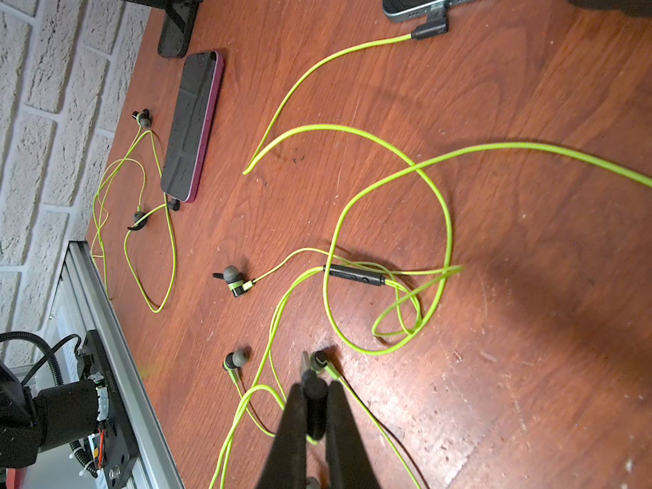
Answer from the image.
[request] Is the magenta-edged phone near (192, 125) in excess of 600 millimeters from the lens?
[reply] no
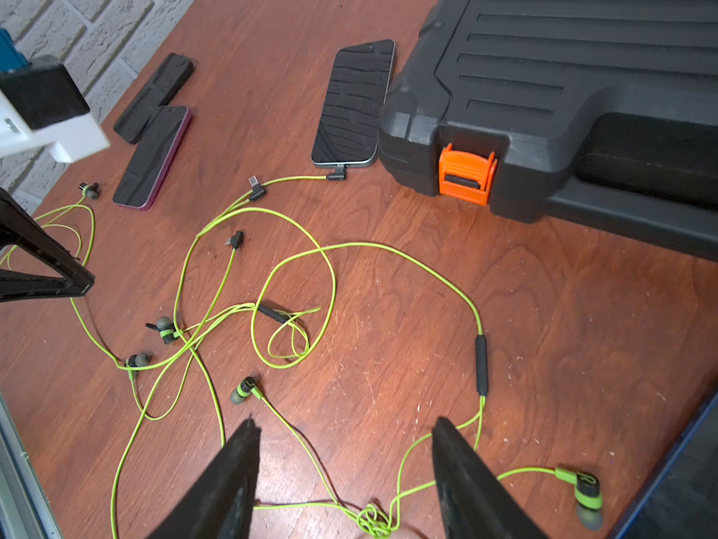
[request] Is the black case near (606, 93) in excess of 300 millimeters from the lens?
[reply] no
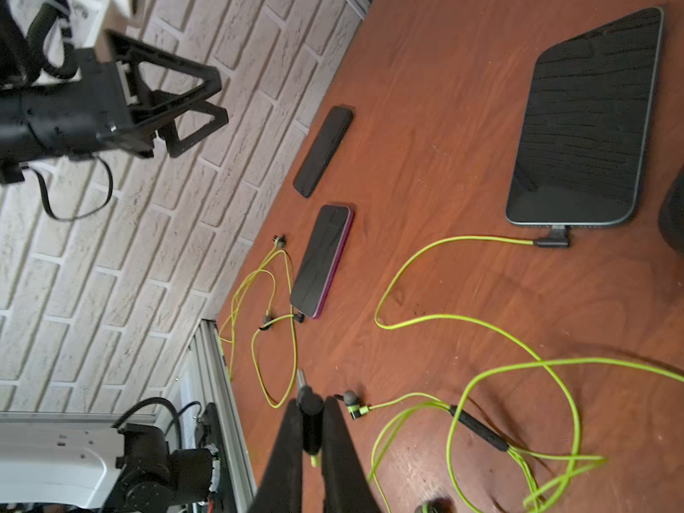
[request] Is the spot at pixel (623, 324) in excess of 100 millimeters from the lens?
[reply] yes
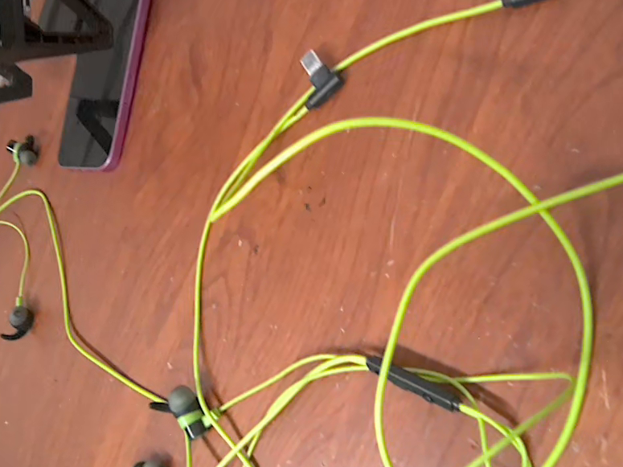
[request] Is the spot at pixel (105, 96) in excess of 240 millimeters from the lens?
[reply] yes
